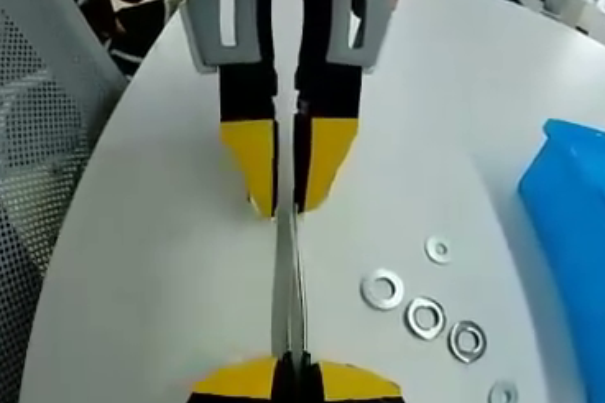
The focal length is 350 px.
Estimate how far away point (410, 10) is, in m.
0.385
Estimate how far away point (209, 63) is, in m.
0.117
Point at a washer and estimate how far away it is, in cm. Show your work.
Location: (383, 303)
Endpoints: (367, 275), (398, 305)
Apparent size = √((398 − 367)² + (305 − 275)²) = 43 px
True size ≈ 1.9 cm
Distance from the camera = focal length × true size / apparent size = 350 × 1.9 / 43 = 15.5 cm
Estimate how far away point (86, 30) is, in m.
0.189
